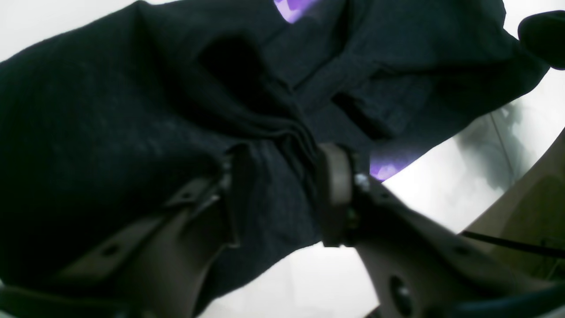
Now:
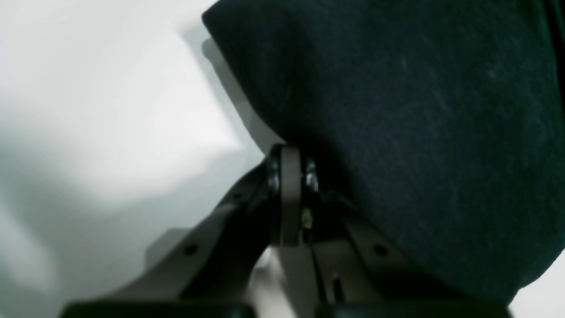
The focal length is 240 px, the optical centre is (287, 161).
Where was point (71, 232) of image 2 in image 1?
out of view
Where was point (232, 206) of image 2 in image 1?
on the gripper
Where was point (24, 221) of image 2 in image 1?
out of view
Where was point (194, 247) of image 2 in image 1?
on the gripper
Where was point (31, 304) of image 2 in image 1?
out of view
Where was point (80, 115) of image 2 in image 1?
out of view
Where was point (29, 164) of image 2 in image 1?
out of view
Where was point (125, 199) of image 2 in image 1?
out of view
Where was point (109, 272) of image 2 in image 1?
out of view
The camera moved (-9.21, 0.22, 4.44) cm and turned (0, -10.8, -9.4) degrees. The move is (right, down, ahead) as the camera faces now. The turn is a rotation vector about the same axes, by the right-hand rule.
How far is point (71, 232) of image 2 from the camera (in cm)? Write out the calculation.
Match in image 1: out of view, so can't triangulate
Depth ~ 11.1 cm
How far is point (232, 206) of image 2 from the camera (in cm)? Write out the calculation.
Match in image 1: it moves with the camera, so can't triangulate
Depth ~ 8.1 cm
